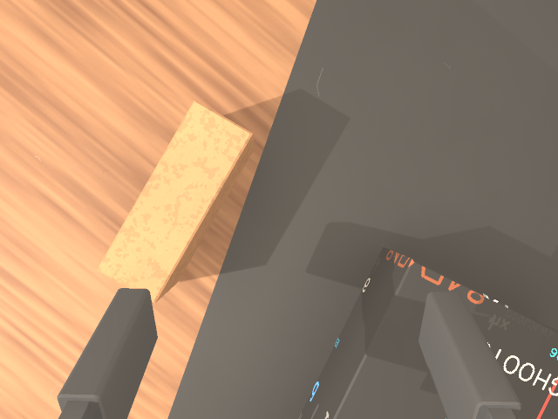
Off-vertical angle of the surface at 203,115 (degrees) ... 90
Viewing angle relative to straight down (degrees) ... 2
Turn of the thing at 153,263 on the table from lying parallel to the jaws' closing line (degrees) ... 60
